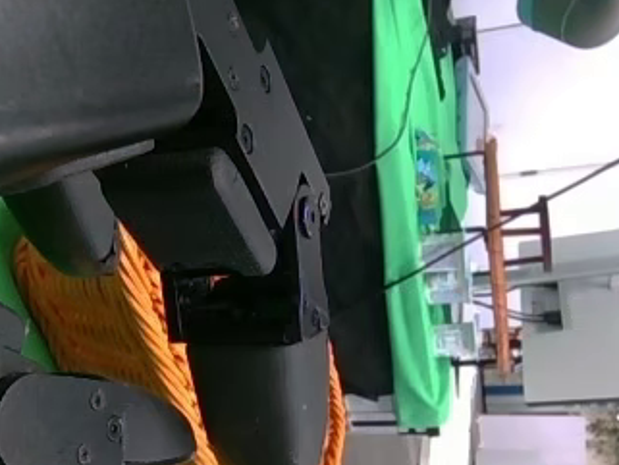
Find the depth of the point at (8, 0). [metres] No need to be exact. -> Approx. 0.08 metres
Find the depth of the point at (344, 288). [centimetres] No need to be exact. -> Approx. 107 centimetres
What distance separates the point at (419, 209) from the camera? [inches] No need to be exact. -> Approx. 43 inches
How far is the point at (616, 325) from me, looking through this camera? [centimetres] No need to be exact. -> Approx. 158 centimetres
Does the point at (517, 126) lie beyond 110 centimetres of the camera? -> Yes
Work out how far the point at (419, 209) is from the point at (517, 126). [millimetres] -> Approx. 1264 millimetres
